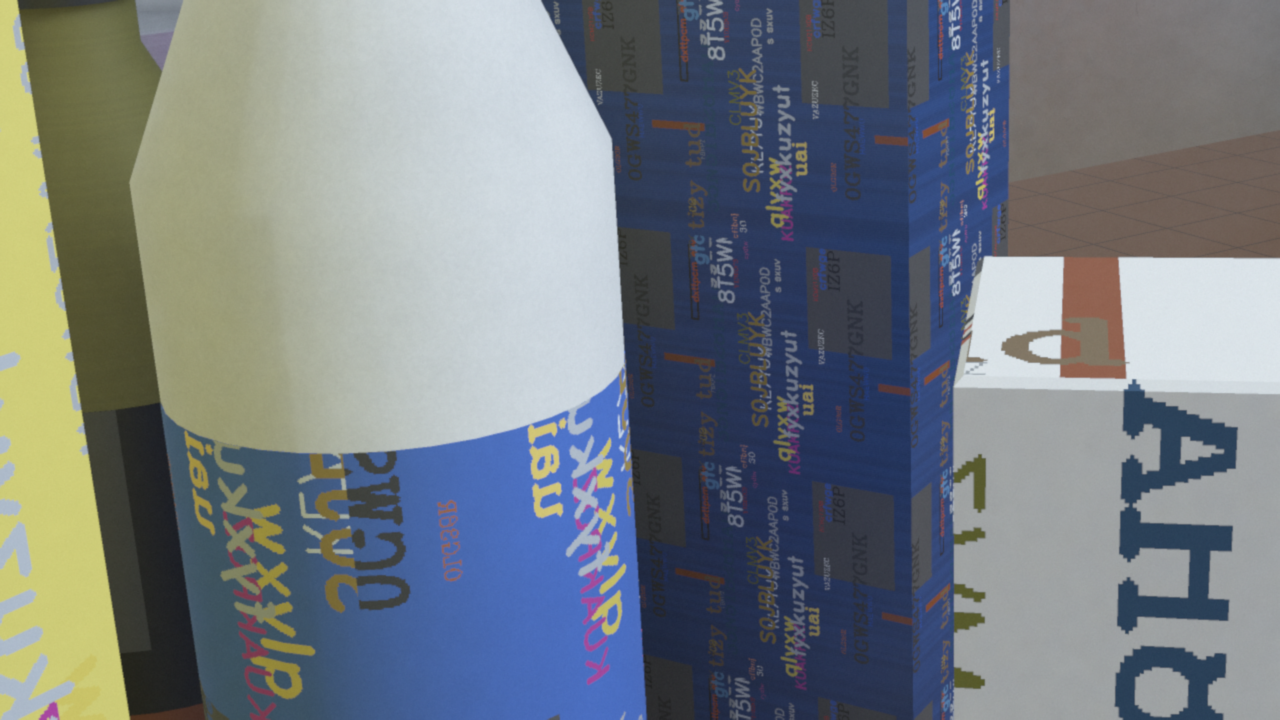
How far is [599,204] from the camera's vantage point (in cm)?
29.1

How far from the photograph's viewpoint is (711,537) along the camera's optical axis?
0.41 metres

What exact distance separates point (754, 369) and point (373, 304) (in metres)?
0.14

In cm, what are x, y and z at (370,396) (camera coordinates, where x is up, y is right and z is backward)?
(-0.5, -3.9, -27.3)

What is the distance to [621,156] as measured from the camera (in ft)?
1.29

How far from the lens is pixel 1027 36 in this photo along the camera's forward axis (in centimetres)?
284.9

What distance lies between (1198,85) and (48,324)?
2.79 meters

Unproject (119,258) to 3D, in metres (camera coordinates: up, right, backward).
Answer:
(0.019, -0.099, -0.358)

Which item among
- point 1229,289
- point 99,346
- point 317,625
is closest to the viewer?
point 1229,289

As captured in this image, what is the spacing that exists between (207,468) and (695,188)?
135 mm

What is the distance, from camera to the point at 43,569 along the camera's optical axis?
17.3cm

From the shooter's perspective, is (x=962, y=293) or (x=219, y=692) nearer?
(x=219, y=692)

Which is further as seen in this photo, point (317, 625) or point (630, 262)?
point (630, 262)

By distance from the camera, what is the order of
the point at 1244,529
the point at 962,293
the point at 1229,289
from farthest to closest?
the point at 962,293 → the point at 1229,289 → the point at 1244,529

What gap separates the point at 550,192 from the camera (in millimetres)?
278

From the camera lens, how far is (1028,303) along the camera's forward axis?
0.600ft

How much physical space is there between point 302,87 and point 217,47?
1.6cm

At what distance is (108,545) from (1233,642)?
0.848ft

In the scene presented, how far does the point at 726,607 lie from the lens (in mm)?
414

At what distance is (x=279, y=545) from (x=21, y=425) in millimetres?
117

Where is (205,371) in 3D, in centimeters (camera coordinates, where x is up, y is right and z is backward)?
(-0.2, -6.5, -28.1)

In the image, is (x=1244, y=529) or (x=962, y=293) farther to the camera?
(x=962, y=293)

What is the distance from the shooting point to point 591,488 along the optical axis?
297mm
